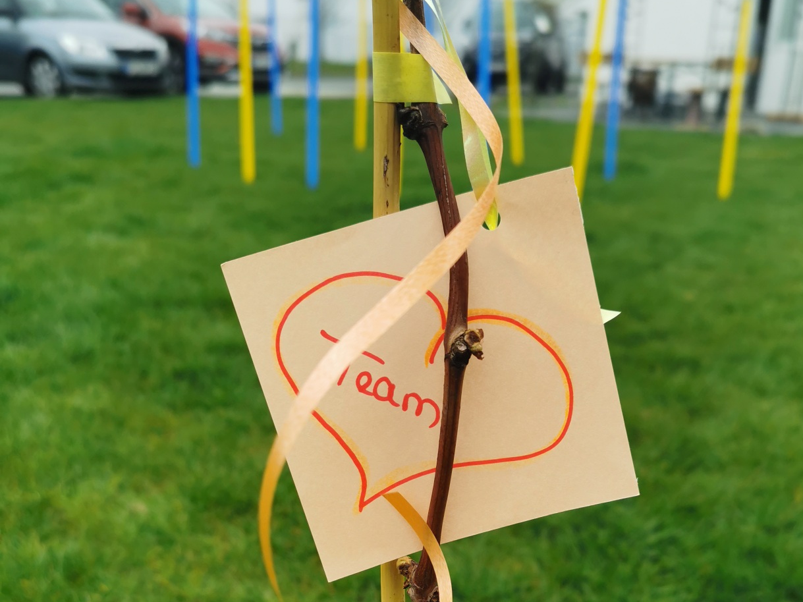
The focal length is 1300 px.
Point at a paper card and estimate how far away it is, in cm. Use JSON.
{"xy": [399, 378], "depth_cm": 37.6}
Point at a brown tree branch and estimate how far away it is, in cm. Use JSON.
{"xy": [444, 462], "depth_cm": 36.4}
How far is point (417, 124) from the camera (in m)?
0.354
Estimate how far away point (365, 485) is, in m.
0.381
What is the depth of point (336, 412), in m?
0.375
